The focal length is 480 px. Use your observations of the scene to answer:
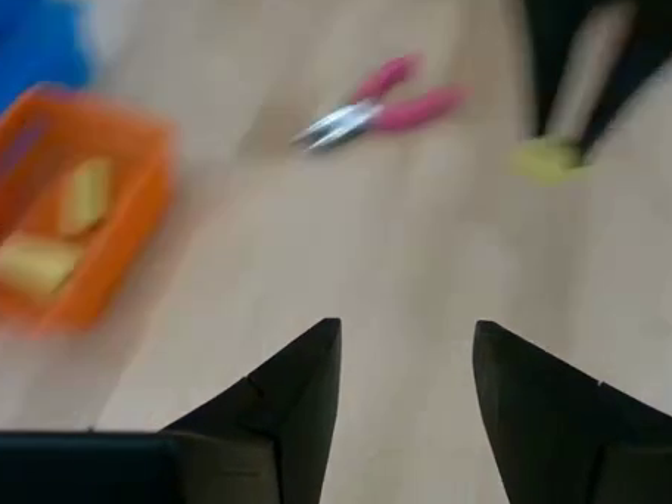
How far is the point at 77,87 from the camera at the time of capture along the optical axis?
0.413 metres

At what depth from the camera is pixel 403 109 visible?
0.395 m

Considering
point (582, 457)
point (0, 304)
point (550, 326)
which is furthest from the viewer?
point (550, 326)

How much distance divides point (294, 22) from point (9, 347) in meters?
0.361

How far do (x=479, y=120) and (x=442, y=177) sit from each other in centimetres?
7.1

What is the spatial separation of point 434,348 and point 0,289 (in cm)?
29.7

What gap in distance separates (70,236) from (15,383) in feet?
0.346

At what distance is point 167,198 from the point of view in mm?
367

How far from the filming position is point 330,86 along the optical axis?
0.425 meters

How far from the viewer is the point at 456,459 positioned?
292 millimetres

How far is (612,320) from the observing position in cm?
32.9

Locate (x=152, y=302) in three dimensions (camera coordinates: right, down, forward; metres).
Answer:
(-0.127, 0.035, 0.337)

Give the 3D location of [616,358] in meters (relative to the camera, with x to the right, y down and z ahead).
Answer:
(0.194, 0.074, 0.317)

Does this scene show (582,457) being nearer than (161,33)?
Yes

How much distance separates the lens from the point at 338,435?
0.980 feet

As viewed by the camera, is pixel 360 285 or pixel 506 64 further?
pixel 506 64

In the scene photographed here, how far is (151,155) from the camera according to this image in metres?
0.356

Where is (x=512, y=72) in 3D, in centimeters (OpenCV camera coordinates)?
(16.4, -16.6, 43.4)

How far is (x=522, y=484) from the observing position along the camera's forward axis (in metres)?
0.079

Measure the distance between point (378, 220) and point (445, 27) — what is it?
9.04 inches

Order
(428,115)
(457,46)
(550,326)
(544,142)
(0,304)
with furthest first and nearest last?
(457,46) > (428,115) > (550,326) > (0,304) > (544,142)

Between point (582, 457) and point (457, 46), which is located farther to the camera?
point (457, 46)

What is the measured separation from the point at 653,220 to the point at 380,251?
0.726 feet
